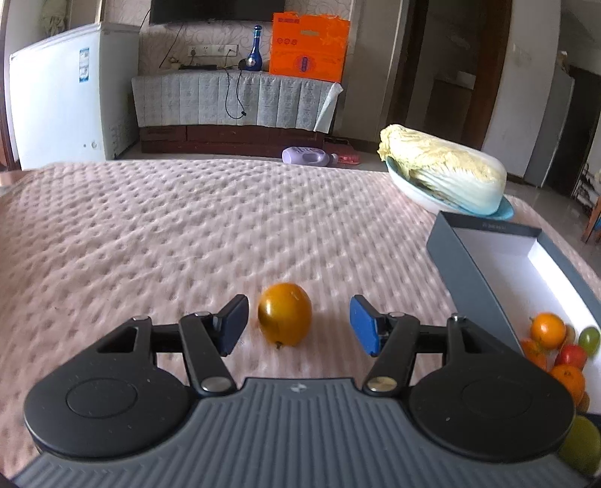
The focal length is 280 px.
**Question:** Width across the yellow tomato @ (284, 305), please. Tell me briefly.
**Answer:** In reality, the yellow tomato @ (284, 305) is 1.2 inches wide.

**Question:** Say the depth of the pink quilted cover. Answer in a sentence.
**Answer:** Seen from the camera, the pink quilted cover lies at a depth of 8.0 inches.

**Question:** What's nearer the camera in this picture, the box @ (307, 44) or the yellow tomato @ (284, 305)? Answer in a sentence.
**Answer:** When the box @ (307, 44) and the yellow tomato @ (284, 305) are compared by distance to the camera, the closer is the yellow tomato.

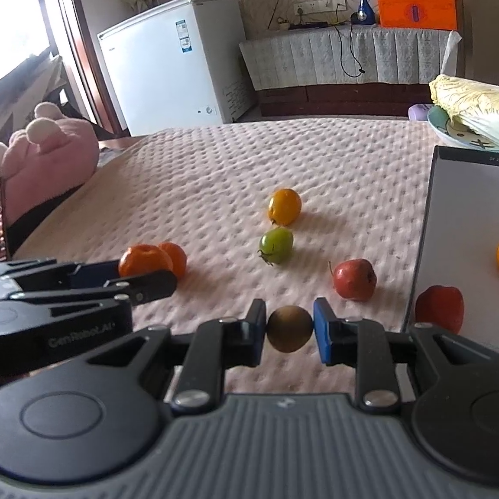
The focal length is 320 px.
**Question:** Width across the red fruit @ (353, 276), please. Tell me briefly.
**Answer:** In reality, the red fruit @ (353, 276) is 1.2 inches wide.

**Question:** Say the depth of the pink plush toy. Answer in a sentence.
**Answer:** Seen from the camera, the pink plush toy lies at a depth of 16.6 inches.

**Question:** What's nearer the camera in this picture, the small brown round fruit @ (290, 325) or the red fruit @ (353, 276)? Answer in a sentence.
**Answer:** When the small brown round fruit @ (290, 325) and the red fruit @ (353, 276) are compared by distance to the camera, the closer is the small brown round fruit.

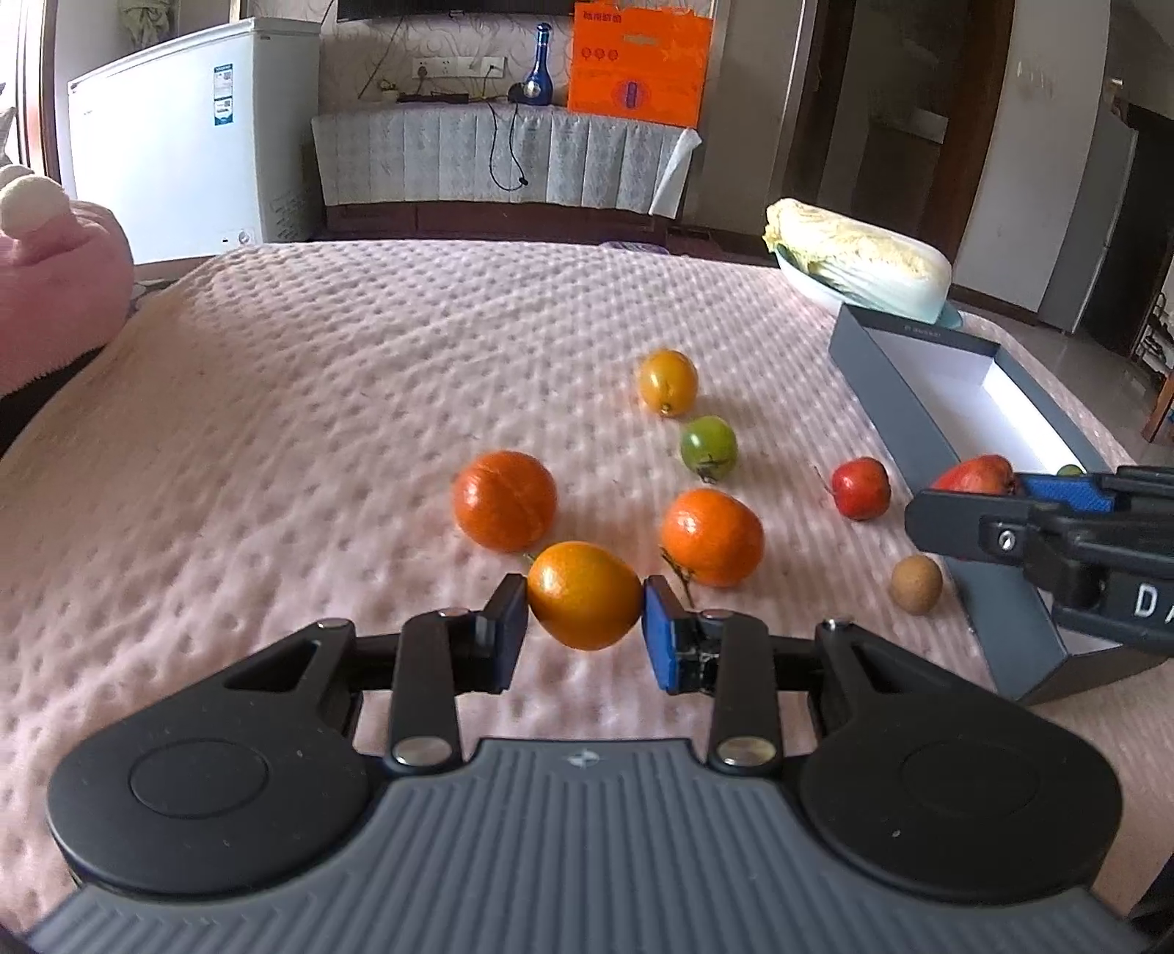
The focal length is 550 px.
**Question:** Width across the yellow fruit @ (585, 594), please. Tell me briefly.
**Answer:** In reality, the yellow fruit @ (585, 594) is 1.2 inches wide.

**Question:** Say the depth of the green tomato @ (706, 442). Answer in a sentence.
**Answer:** Seen from the camera, the green tomato @ (706, 442) lies at a depth of 9.8 inches.

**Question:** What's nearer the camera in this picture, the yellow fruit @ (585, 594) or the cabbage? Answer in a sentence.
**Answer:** When the yellow fruit @ (585, 594) and the cabbage are compared by distance to the camera, the closer is the yellow fruit.

